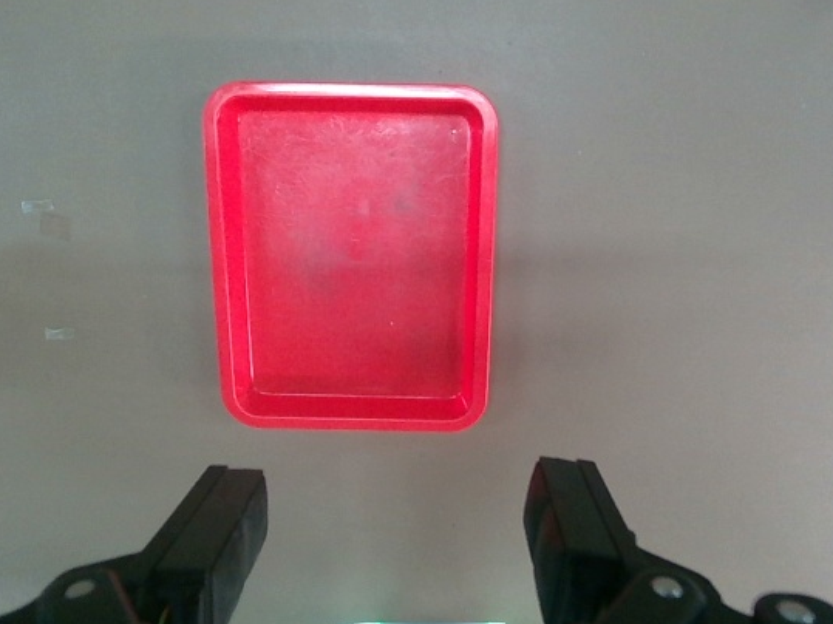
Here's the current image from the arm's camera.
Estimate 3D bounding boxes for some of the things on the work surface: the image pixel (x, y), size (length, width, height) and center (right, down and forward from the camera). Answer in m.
1. red plastic tray: [353, 226]; [0.328, 0.262, 0.029]; [-0.060, -0.045, 0.578] m

